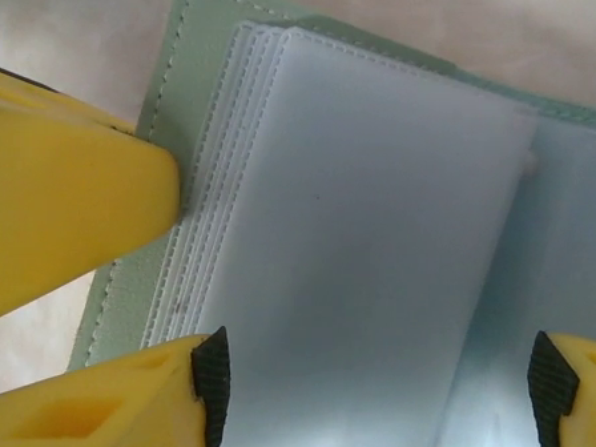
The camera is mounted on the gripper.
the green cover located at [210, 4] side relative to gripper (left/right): left
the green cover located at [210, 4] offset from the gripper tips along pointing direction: 3.2cm
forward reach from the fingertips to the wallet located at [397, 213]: 2.2cm
